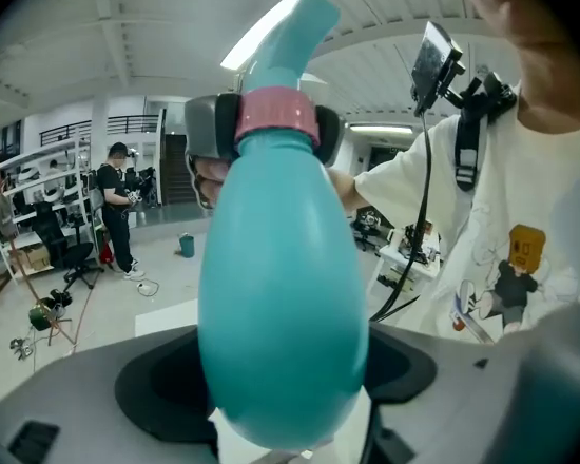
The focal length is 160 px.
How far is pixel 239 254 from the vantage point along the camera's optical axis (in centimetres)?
11.4

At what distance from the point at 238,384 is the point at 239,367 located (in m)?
0.021

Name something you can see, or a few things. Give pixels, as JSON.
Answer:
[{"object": "black cable", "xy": [426, 188]}]

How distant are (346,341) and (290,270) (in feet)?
0.244

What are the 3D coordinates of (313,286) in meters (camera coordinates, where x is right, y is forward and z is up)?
(0.018, 0.111, -0.039)

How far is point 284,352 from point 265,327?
0.026 meters

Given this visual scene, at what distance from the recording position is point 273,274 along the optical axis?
11.2cm

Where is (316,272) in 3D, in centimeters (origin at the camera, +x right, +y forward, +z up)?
(2.0, 11.3, -3.0)

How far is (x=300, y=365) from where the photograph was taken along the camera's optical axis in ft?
0.333

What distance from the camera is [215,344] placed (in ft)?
0.338

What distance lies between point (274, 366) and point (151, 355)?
122 mm

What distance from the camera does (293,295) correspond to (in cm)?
11.0

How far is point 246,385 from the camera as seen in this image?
0.097 metres

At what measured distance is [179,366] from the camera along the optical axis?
100mm

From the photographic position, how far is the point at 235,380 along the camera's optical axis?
0.097 meters
